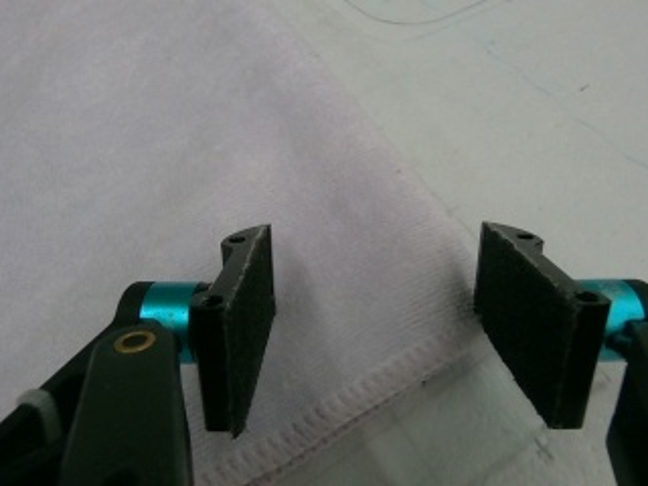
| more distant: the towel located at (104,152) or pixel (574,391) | the towel located at (104,152) |
